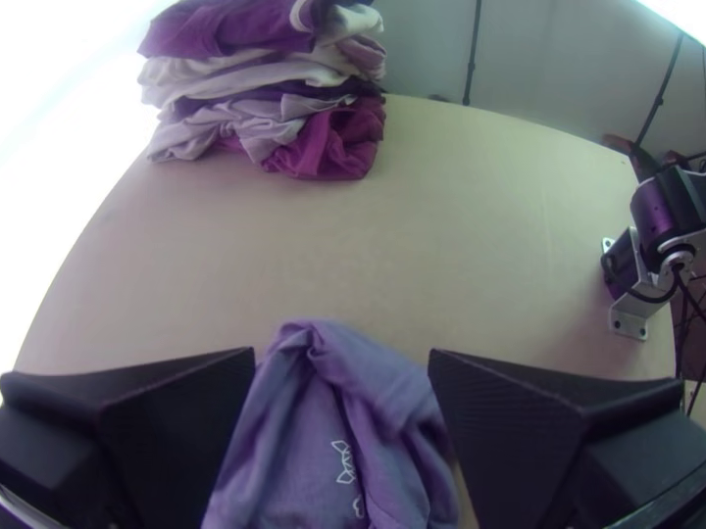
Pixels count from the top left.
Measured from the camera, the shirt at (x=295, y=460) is 189 mm away.
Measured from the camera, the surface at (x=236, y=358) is 95 mm away.
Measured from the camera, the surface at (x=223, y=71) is 344 mm away.
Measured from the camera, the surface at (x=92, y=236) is 357 mm away.
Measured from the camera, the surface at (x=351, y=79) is 377 mm away.
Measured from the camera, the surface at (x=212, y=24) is 276 mm away.
